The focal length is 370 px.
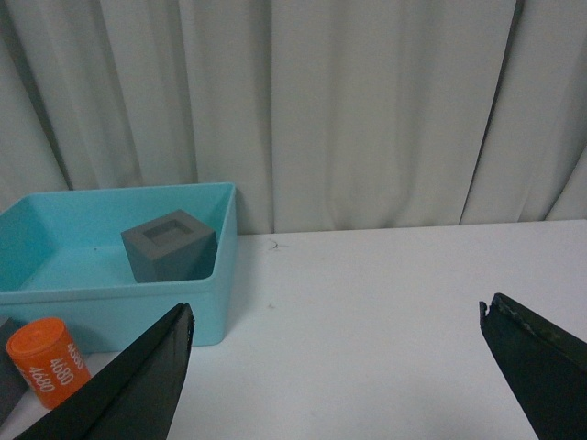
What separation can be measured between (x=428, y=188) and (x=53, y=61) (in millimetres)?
562

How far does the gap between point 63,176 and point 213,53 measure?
31.5cm

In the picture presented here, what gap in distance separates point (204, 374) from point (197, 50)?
38.3cm

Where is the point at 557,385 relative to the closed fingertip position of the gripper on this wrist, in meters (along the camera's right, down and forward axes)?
(0.047, 0.011, -0.024)

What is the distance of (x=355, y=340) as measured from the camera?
0.42m

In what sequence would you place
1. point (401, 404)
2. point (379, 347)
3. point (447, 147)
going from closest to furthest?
1. point (401, 404)
2. point (379, 347)
3. point (447, 147)

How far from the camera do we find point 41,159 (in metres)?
0.53

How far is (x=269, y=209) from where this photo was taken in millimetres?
603

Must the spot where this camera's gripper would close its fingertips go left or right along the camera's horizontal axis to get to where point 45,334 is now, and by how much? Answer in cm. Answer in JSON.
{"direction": "left", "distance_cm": 23.9}

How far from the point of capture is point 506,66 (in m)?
0.48

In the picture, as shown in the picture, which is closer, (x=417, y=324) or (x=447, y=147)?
(x=417, y=324)

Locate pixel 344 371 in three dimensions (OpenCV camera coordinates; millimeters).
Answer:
(54, 158, 390)

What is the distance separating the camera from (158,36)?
45.1 centimetres

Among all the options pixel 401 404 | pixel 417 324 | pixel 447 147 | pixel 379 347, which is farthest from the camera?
pixel 447 147

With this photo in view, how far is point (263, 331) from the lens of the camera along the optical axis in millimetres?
439

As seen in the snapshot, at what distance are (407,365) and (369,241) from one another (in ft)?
0.78

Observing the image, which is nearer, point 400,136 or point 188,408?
point 188,408

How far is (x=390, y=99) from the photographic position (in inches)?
19.91

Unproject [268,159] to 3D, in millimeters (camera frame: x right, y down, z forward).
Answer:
(-40, -98, 553)

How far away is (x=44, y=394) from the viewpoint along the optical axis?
34.3 centimetres

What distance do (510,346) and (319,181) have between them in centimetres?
48.5

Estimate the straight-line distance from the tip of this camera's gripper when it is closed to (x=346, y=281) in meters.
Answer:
0.42

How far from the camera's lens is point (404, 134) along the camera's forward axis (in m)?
0.54

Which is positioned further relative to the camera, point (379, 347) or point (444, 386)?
point (379, 347)

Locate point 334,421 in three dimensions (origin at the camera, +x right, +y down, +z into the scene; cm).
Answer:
(3.8, 18.6, 34.3)

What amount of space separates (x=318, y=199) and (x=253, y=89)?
0.20 meters

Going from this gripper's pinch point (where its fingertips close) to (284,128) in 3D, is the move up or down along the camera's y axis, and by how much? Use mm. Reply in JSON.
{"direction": "up", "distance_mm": 156}
